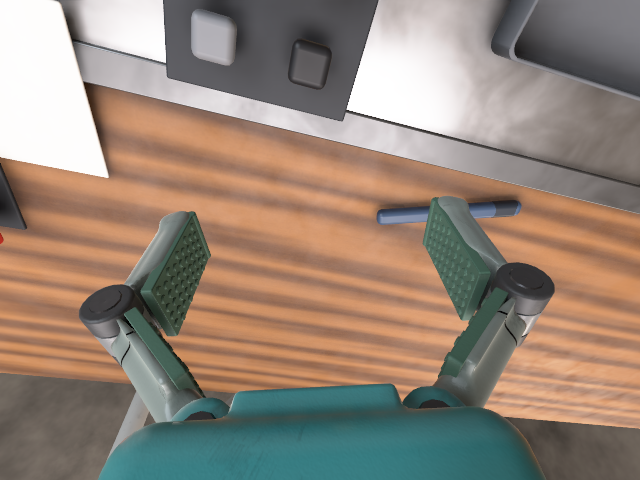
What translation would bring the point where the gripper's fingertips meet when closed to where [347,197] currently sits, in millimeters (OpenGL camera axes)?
(33, 41, -209)

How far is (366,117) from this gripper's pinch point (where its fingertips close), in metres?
0.182

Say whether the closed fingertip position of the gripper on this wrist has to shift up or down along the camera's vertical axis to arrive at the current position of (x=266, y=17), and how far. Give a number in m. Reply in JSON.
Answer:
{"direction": "up", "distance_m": 0.157}

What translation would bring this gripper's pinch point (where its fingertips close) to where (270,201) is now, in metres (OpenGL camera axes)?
(-0.052, 0.037, -0.209)

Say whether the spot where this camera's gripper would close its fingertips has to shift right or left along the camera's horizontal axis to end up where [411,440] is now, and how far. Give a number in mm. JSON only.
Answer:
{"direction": "right", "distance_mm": 17}

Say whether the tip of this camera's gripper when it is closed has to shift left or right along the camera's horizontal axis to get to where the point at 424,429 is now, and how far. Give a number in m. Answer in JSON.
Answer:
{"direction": "right", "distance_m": 0.019}

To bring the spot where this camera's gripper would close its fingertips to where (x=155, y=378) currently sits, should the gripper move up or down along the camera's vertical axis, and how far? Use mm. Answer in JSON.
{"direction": "down", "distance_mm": 39}

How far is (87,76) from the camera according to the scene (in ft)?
0.829

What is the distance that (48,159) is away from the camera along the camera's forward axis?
0.304 metres

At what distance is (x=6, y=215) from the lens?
1.123 ft

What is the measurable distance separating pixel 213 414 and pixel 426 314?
462 mm

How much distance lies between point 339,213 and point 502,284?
0.897ft

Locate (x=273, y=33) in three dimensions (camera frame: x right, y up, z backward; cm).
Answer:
(-3.5, 15.6, -23.6)

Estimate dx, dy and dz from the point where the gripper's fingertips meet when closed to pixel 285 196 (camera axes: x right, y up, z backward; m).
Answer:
(-0.035, 0.042, -0.206)

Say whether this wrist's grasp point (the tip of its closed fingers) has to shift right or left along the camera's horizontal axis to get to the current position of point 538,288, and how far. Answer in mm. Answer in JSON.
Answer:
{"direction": "right", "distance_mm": 63}

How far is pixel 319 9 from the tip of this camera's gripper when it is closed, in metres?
0.186

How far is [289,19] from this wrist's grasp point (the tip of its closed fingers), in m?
0.184

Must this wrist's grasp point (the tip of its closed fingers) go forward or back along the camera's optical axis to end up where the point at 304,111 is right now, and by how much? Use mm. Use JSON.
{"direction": "forward", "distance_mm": 136}

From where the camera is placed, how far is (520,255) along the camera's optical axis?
40.7 centimetres

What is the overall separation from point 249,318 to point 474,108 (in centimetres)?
39.4
